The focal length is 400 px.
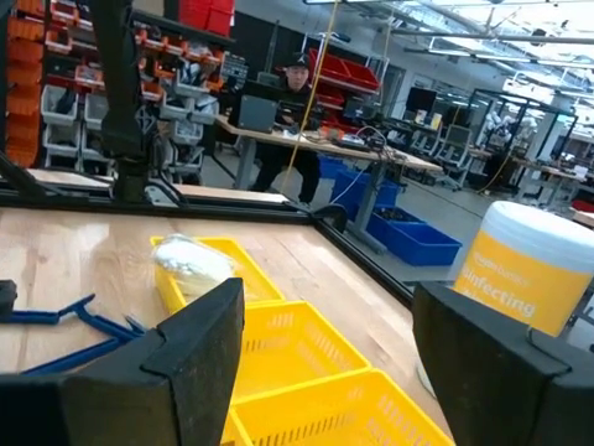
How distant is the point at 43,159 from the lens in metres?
2.261

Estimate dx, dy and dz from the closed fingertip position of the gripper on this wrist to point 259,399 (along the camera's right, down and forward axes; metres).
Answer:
(-0.035, 0.107, 0.177)

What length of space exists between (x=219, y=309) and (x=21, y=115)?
9.597 feet

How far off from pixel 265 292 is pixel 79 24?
2.345 meters

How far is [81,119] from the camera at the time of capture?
2193 mm

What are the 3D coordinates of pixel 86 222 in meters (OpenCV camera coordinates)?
(-0.317, -0.001, 0.594)

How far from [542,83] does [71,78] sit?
17.763ft

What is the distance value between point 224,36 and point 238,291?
7.883ft

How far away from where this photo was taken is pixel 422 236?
3.532 metres

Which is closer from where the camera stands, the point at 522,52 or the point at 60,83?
the point at 60,83

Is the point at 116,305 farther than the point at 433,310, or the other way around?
the point at 116,305

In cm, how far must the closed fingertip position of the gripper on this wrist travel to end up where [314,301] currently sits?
45.9

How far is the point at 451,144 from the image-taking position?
16.870 feet

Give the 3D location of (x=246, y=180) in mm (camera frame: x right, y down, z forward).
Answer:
(-347, -293, 2768)

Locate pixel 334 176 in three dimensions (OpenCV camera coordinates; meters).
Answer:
(0.359, -0.444, 3.879)

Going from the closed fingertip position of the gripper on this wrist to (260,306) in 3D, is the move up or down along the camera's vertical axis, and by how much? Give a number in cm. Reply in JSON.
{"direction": "down", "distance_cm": 6.5}

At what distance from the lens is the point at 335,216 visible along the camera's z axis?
87.6 cm

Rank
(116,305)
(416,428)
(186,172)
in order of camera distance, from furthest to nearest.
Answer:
1. (186,172)
2. (116,305)
3. (416,428)

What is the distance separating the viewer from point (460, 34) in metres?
5.282

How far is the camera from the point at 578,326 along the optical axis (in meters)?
2.695

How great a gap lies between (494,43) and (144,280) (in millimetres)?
6063

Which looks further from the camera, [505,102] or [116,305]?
[505,102]

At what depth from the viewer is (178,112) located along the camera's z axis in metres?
2.212

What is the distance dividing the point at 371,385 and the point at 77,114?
235.2 centimetres

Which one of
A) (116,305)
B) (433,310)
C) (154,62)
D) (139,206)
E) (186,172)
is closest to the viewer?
(433,310)

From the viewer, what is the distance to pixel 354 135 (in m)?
3.271

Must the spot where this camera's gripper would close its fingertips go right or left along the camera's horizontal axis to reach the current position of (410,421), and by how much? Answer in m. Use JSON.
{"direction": "right", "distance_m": 0.084}
